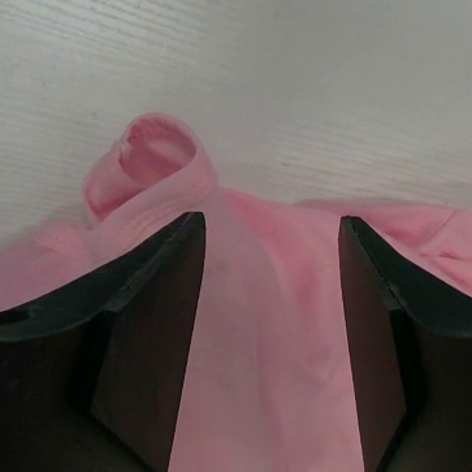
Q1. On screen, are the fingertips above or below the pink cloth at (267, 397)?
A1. above

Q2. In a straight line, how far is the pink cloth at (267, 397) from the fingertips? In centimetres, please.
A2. about 15.3 cm

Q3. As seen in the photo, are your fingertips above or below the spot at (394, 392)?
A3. above

